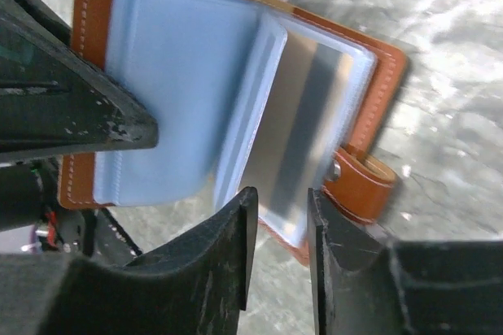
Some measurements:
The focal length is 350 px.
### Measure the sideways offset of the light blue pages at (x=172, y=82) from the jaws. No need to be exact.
Left 42mm

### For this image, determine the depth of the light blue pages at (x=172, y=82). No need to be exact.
Around 136mm

